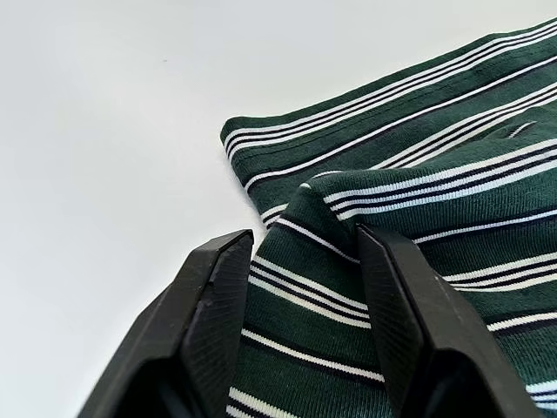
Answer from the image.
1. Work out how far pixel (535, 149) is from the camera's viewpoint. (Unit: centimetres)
Approximately 9.0 cm.
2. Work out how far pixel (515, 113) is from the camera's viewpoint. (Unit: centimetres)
Approximately 13.1 cm.
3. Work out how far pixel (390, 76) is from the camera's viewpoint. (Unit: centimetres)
Approximately 15.2 cm.
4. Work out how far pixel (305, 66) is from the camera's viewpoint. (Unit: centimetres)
Approximately 16.7 cm.
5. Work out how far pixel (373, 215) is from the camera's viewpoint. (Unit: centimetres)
Approximately 9.2 cm.
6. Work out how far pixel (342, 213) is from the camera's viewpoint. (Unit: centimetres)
Approximately 9.2 cm.
